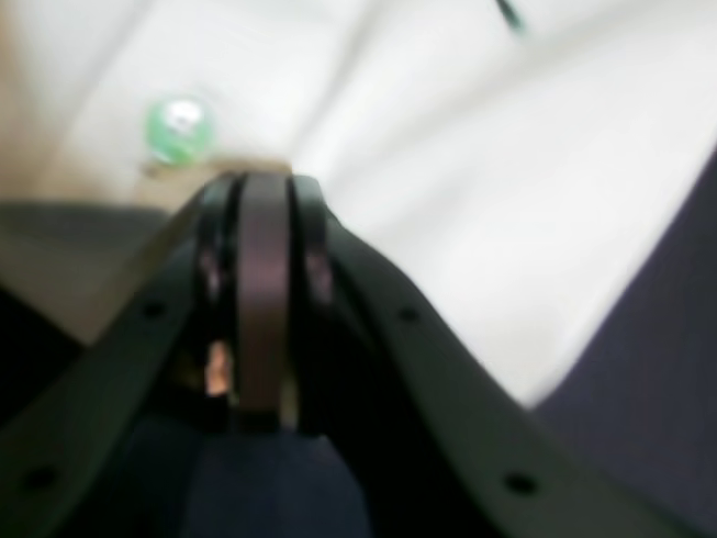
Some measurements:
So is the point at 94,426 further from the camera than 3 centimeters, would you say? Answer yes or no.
yes
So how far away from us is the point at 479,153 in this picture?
I'd estimate 13.0 centimeters.
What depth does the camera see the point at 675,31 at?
Depth: 14.1 centimeters.
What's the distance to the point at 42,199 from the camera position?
11.7 centimeters from the camera.
